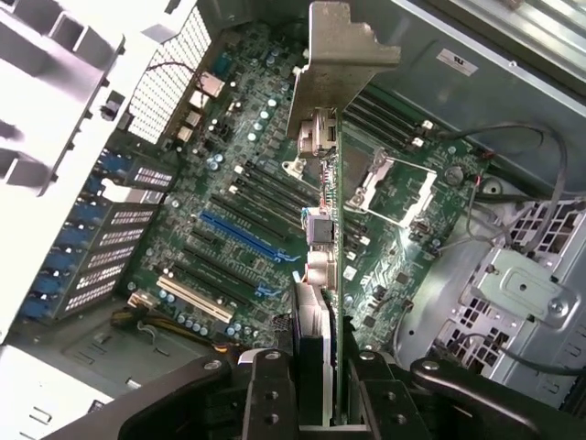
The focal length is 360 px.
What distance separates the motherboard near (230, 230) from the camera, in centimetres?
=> I'd say 37.7 centimetres.
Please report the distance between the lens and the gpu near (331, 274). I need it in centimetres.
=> Approximately 13.4 centimetres.
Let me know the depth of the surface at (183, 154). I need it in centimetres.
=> Depth: 37.9 centimetres.
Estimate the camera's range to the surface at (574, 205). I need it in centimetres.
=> Approximately 33.5 centimetres.
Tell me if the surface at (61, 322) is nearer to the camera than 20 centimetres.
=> No.
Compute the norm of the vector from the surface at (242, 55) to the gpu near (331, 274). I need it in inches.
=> Best guess: 12.6 inches.
